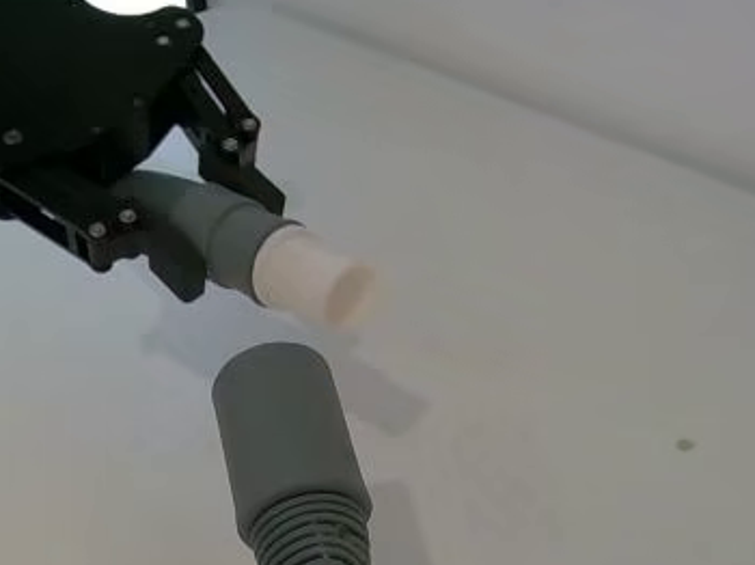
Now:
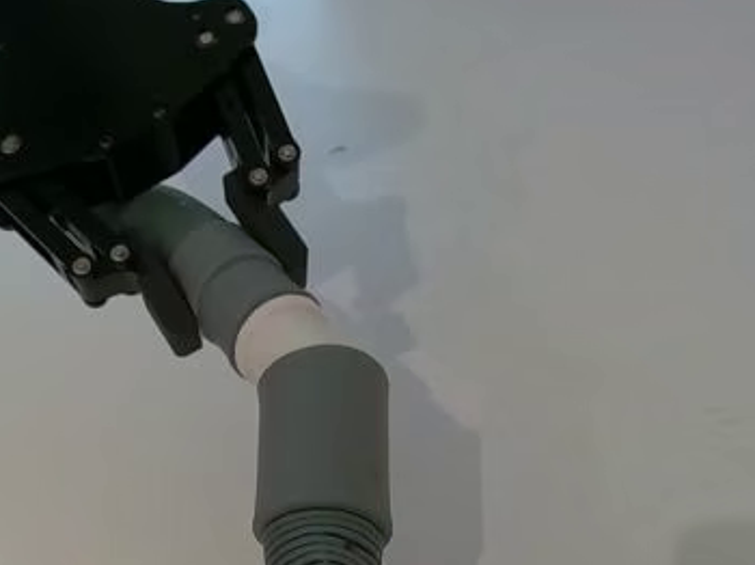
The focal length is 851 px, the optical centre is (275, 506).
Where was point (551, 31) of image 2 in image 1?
[403, 171]
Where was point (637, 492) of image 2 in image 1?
[457, 548]
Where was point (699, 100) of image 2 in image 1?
[517, 242]
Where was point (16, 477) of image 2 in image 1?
out of view
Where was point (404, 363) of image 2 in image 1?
hidden
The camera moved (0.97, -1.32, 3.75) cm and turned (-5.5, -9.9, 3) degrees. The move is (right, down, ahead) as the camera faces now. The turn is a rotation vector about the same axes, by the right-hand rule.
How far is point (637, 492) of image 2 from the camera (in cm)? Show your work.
Same point in image 1: (457, 548)
Lens distortion: small
With the camera's turn undone = (457, 548) rotated by (5.5, 9.9, -3) degrees = (618, 452)
Shift in y = 452 - 492 = -40 px
Pixels from centre = 452 - 506 = -54 px
Depth = (focal length × move down - pixels from centre × move ahead) / shift = (851 × (-1.32) - (-54) × 3.75) / (-40) = (-1123.32 - (-202.5)) / (-40) = -920.82 / (-40) = 23.0 cm
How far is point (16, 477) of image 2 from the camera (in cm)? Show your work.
Same point in image 1: out of view, so can't triangulate
Estimated depth ≈ 33.6 cm
